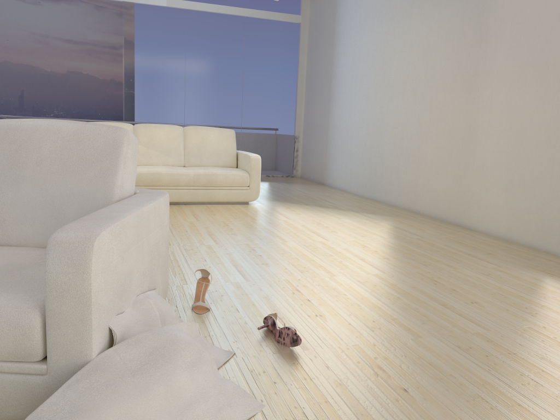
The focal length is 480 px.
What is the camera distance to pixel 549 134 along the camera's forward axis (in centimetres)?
382

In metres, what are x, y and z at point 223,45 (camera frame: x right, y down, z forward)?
(-0.96, -2.79, 8.24)

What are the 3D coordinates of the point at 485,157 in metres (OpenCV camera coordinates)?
(1.90, -0.48, 4.49)

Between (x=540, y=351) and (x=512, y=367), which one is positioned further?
(x=540, y=351)

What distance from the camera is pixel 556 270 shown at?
10.9ft

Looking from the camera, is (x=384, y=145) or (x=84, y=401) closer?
(x=84, y=401)

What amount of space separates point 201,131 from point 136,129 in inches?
29.6

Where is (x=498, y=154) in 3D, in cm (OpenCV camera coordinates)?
(195, -50, 434)

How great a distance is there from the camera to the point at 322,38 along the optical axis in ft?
26.2

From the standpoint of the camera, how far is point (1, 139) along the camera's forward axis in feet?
6.10

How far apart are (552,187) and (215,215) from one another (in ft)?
9.66

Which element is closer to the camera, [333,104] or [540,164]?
[540,164]

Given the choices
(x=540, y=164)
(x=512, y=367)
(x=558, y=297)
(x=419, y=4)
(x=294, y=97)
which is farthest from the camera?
(x=294, y=97)

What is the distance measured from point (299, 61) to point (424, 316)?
7069 millimetres

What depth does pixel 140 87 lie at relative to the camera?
794 centimetres

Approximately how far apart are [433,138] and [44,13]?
1097cm

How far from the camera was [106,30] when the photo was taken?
1367 centimetres

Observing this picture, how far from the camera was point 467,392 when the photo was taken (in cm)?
167

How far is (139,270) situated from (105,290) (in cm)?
30

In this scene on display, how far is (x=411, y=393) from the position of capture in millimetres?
1645

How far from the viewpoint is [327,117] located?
7831 millimetres

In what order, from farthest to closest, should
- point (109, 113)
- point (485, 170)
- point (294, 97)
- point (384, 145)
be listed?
1. point (109, 113)
2. point (294, 97)
3. point (384, 145)
4. point (485, 170)

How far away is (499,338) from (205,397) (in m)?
1.40
